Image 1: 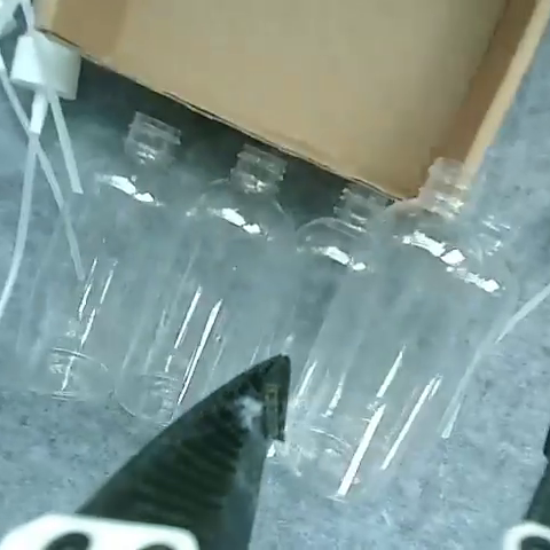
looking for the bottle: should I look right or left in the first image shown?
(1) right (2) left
1
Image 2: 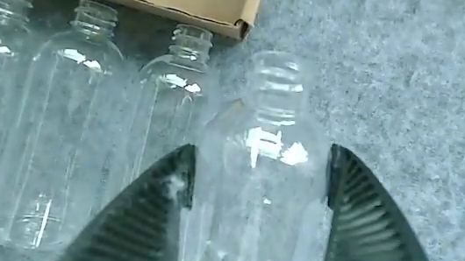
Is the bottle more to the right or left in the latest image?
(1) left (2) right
1
